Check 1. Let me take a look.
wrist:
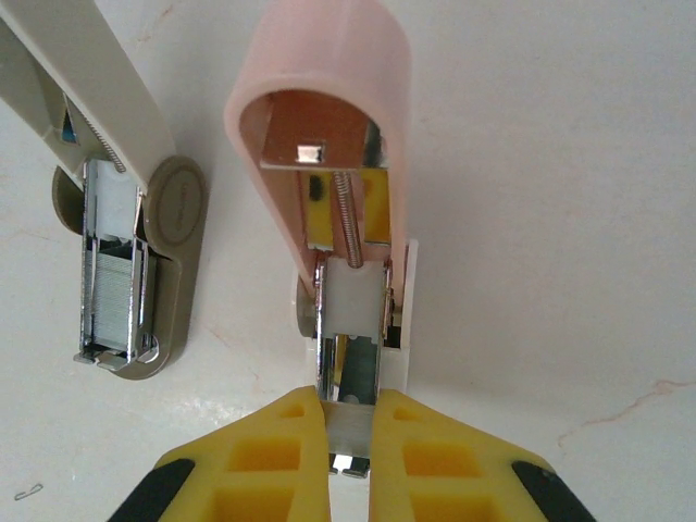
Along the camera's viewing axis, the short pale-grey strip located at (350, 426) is 9.2 cm out.
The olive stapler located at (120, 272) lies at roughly 10.8 cm from the camera.
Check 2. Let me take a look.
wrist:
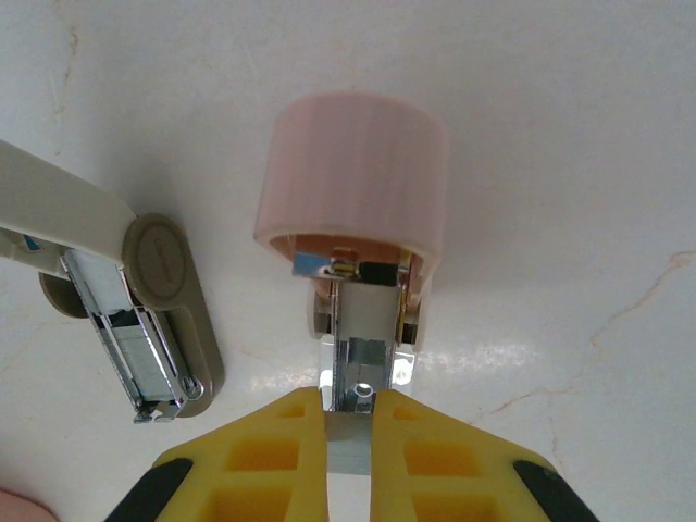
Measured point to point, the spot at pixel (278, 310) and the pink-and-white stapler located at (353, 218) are 6.8 cm apart.
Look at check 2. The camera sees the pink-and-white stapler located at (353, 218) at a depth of 6.6 cm.
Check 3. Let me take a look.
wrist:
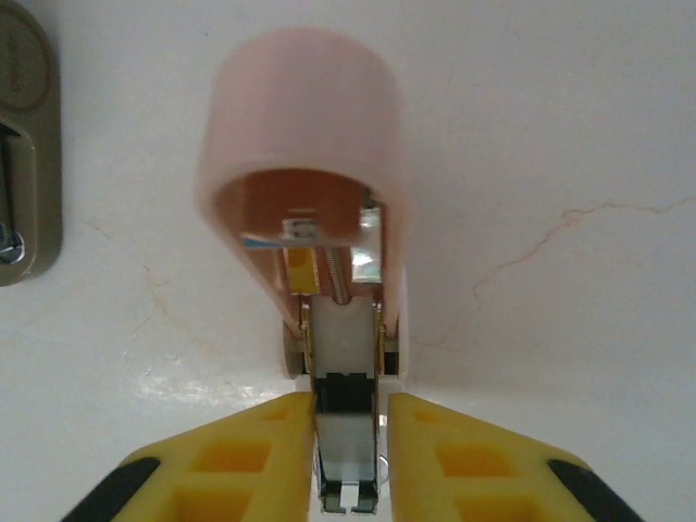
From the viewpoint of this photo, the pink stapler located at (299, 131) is 4.2 cm away.
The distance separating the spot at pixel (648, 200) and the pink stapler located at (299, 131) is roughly 9.6 cm.
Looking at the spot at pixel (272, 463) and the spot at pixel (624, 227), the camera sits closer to the spot at pixel (272, 463).
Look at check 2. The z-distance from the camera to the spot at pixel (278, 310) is 12.7 cm.
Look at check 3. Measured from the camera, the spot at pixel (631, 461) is 11.3 cm away.
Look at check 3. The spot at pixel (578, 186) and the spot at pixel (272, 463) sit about 9.0 cm from each other.
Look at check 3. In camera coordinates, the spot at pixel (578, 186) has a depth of 10.1 cm.
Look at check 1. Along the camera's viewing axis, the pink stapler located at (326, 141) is 5.7 cm out.
